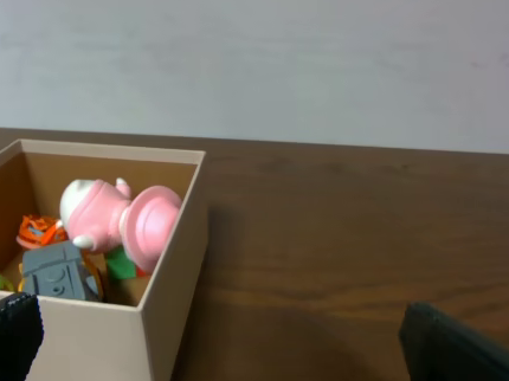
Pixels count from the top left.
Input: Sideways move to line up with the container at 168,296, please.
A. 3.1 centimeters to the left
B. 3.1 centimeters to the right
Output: A
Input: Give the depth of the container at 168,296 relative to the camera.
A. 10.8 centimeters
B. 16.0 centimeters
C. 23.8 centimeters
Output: C
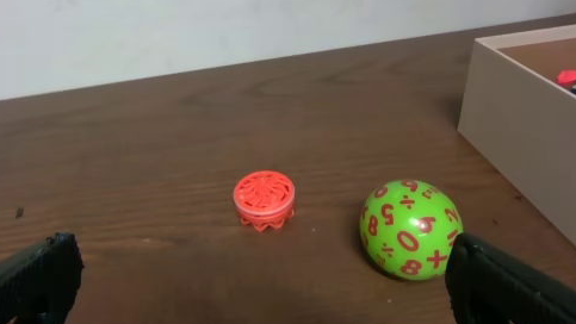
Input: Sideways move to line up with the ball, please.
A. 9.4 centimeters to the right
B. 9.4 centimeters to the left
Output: A
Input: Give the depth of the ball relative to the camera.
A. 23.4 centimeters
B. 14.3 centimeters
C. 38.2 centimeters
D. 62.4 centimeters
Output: A
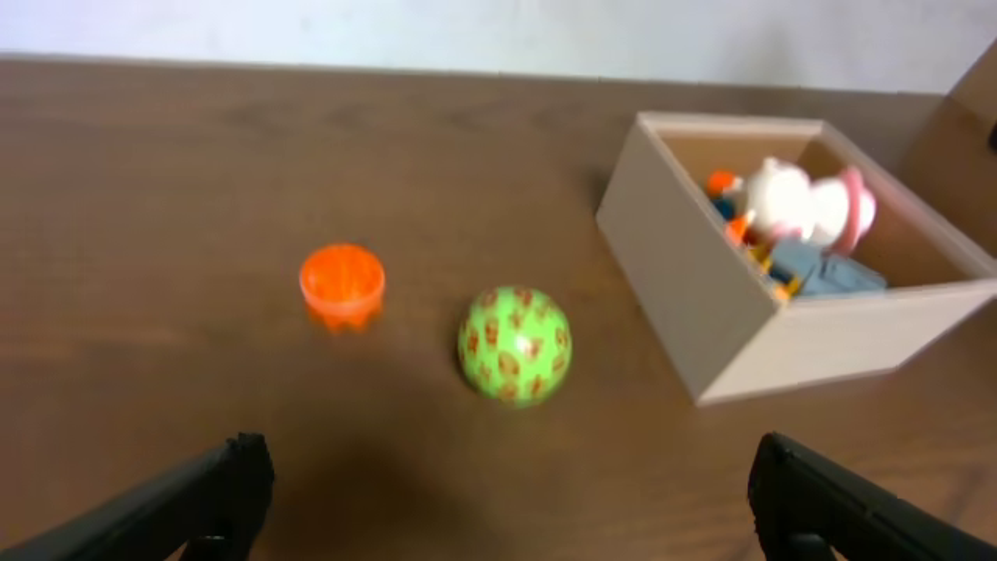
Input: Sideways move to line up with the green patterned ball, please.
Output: 0.7 centimeters to the right
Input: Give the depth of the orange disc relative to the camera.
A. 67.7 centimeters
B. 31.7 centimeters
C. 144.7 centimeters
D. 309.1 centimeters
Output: B
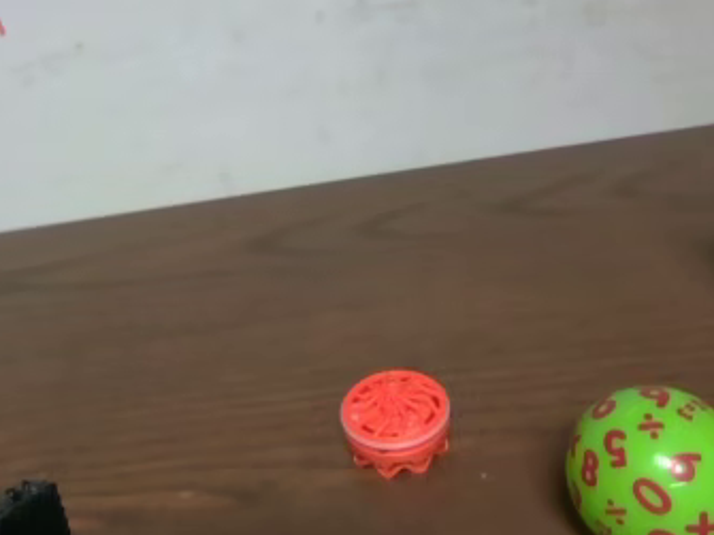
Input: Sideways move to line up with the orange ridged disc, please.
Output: 0.6 centimeters to the right
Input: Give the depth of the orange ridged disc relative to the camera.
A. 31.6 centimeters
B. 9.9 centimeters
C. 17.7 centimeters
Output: A
